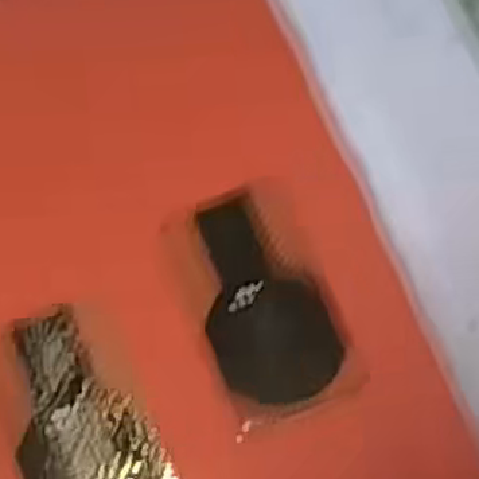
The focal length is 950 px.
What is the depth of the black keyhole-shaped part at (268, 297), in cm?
35.3
